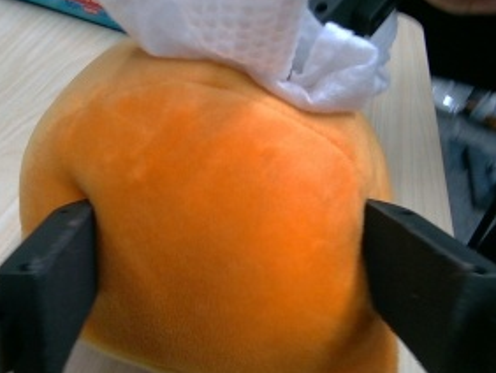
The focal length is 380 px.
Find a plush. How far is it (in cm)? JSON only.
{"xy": [227, 180], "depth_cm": 7.6}
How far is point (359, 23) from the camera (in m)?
0.100
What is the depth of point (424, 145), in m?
0.261
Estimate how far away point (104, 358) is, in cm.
15.1
